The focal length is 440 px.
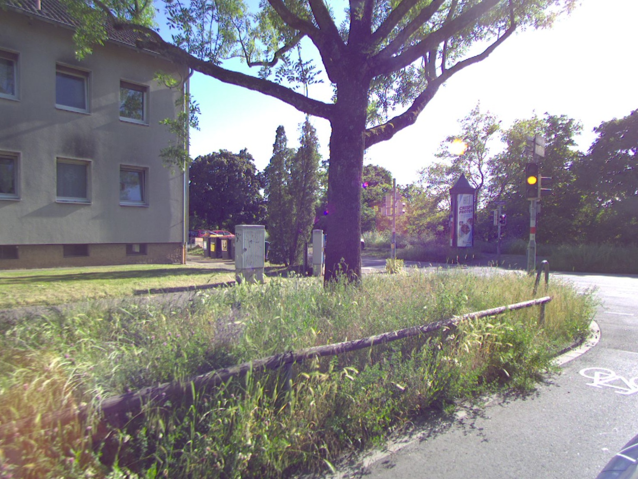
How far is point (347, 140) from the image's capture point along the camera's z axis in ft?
21.8

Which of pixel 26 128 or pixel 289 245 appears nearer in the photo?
pixel 26 128

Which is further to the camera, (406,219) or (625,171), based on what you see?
(406,219)

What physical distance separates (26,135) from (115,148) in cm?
264

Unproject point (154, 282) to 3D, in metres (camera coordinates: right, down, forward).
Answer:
(-3.89, 0.96, 10.00)

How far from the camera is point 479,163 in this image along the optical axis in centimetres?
4048

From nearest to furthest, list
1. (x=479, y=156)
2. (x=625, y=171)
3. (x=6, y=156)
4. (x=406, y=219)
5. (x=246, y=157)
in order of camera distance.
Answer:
1. (x=6, y=156)
2. (x=625, y=171)
3. (x=479, y=156)
4. (x=406, y=219)
5. (x=246, y=157)

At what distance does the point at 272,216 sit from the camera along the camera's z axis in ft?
51.6

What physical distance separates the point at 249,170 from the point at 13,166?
1730 inches

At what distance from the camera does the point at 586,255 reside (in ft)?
78.8

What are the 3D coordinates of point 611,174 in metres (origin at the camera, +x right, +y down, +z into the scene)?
(22.44, -4.82, 35.77)

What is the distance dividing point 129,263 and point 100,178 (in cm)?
284

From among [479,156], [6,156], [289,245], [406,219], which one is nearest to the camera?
[6,156]

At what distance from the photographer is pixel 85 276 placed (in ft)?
33.5

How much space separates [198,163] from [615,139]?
1685 inches

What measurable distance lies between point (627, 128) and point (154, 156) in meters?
38.1

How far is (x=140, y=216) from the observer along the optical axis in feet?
48.1

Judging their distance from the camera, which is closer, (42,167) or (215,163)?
(42,167)

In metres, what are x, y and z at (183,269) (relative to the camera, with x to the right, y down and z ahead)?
(-4.00, 0.86, 12.48)

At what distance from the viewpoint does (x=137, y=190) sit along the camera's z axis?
14921 millimetres

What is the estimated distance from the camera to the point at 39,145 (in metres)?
12.2

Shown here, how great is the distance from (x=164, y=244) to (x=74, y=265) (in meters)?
3.24

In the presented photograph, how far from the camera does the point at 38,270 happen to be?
36.9 ft
